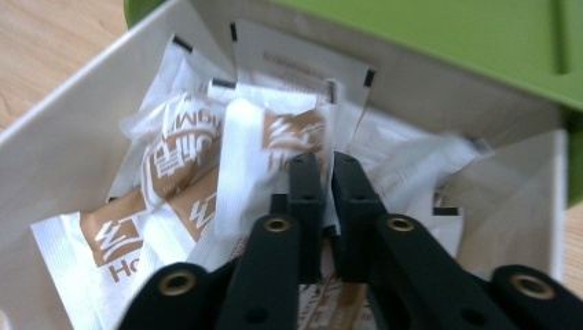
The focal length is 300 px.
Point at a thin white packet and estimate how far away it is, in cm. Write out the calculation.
Location: (90, 242)
Opposite edges: (53, 282), (140, 254)
Size in pixels = √((140 − 53)² + (282 − 254)²) = 91 px
Actual size ≈ 2.9 cm
Depth = focal length × actual size / size in pixels = 300 × 2.9 / 91 = 9.6 cm
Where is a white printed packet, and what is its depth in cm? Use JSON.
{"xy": [187, 72], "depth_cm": 11.6}
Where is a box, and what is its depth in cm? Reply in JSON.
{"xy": [63, 147], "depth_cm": 9.0}
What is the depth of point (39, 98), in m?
0.218
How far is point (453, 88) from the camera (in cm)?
10.5
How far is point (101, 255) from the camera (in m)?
0.096
